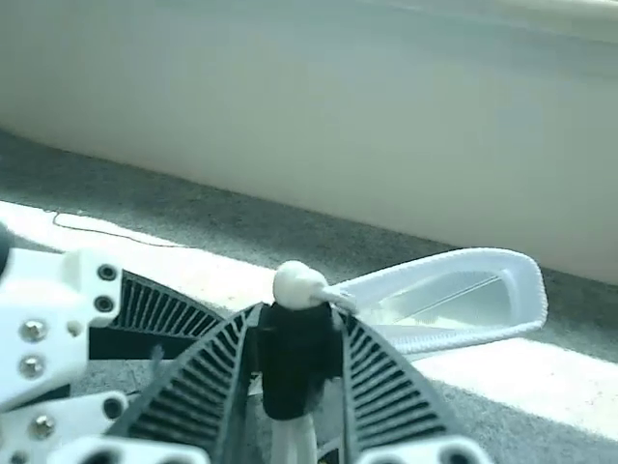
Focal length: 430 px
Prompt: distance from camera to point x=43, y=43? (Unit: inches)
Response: 22 inches

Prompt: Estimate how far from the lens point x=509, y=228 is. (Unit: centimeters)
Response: 49 centimeters

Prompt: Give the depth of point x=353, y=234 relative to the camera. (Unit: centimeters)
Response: 52 centimeters

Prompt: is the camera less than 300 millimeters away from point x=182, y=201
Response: no

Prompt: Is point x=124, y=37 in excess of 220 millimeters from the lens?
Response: yes

